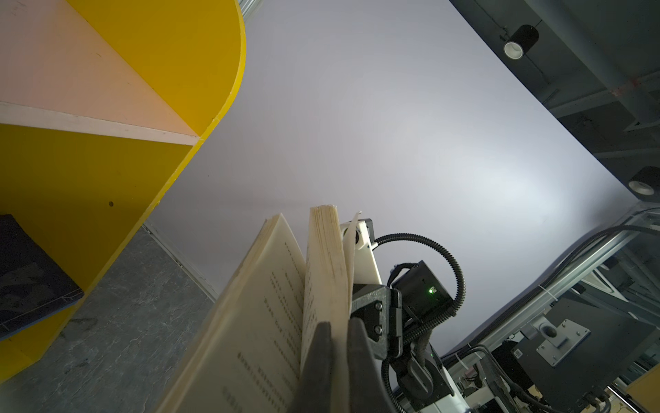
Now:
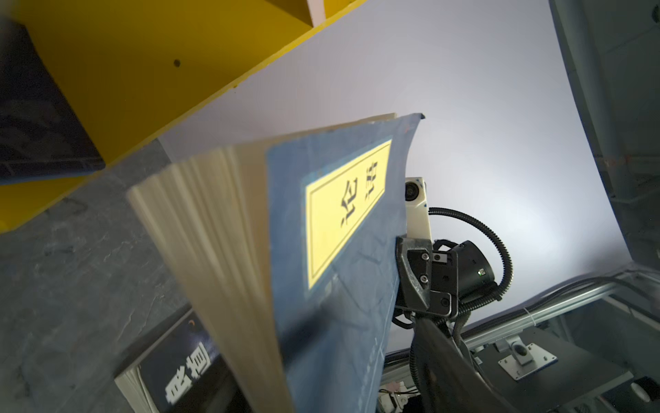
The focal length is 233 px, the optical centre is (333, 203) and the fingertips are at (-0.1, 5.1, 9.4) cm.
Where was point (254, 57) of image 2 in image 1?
[160, 181]
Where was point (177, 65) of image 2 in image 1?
[112, 205]
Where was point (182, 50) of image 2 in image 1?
[111, 193]
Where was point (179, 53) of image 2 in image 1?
[109, 196]
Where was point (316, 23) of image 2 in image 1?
[193, 143]
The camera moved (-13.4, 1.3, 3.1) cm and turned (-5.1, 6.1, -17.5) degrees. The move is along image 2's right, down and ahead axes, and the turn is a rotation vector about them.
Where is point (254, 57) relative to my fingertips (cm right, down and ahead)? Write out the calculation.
Match in image 1: (160, 181)
Lens distortion: small
Corrected for the turn = (160, 181) rotated by (5.1, -6.1, 17.5) degrees = (134, 96)
Disparity in x = 134 − 254 = -120 px
Pixels from centre = 134 − 333 = -199 px
Depth = (focal length × move right − pixels from centre × move ahead) ÷ disparity = (233 × (-13.4) − (-199) × 3.1) ÷ (-120) = (-3122.2 − (-616.9)) ÷ (-120) = -2505.3 ÷ (-120) = 20.9 cm
Right of the camera ≈ -7.1 cm
Down from the camera ≈ -12.3 cm
Offset = (right, down, depth) − fingertips = (-7.1, -12.3, 20.9) − (-0.1, 5.1, 9.4) = (-7.0, -17.4, 11.5) cm
Between the fingers? no
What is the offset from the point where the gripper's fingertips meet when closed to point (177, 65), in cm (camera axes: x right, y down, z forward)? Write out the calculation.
Match in image 1: (112, 205)
Lens distortion: small
Corrected for the turn = (112, 205) rotated by (5.1, -6.1, 17.5) degrees = (70, 104)
Disparity in x = 70 − 177 = -107 px
Pixels from centre = 70 − 333 = -263 px
Depth = (focal length × move right − pixels from centre × move ahead) ÷ disparity = (233 × (-13.4) − (-263) × 3.1) ÷ (-107) = (-3122.2 − (-815.3)) ÷ (-107) = -2306.9 ÷ (-107) = 21.6 cm
Right of the camera ≈ -14.6 cm
Down from the camera ≈ -12.1 cm
Offset = (right, down, depth) − fingertips = (-14.6, -12.1, 21.6) − (-0.1, 5.1, 9.4) = (-14.5, -17.2, 12.2) cm
Between the fingers? no
